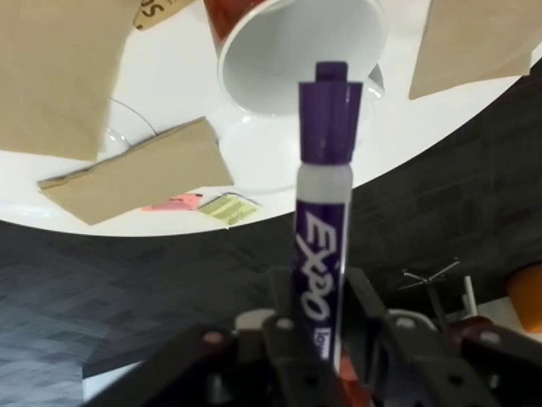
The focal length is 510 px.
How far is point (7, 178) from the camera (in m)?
0.454
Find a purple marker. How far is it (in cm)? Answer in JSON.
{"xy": [330, 96], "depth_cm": 13.1}
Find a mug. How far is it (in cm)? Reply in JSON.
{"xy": [277, 34], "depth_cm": 34.1}
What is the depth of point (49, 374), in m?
4.131
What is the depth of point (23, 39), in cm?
33.2
